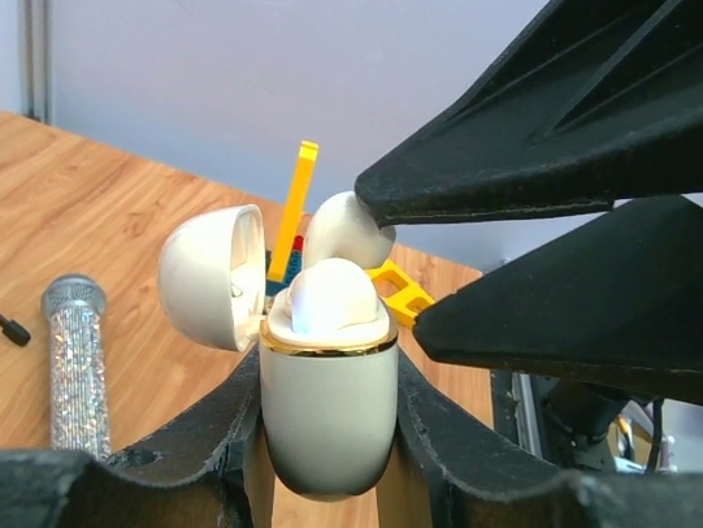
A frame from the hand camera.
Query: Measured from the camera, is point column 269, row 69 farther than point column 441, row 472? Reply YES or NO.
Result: YES.
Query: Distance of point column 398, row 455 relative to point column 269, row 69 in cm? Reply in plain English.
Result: The distance is about 73.4 cm.
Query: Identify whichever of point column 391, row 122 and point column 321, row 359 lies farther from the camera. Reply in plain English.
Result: Point column 391, row 122 is more distant.
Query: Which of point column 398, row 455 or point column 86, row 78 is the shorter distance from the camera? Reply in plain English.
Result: Point column 398, row 455 is nearer the lens.
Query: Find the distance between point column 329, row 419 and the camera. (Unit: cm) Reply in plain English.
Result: Somewhere near 8.2 cm.
